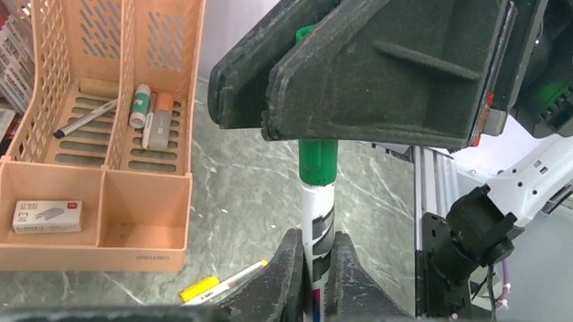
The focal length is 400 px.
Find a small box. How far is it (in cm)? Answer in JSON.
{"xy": [43, 216], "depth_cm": 38.3}
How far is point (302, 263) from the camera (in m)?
0.109
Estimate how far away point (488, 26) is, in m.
0.120
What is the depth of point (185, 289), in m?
0.426
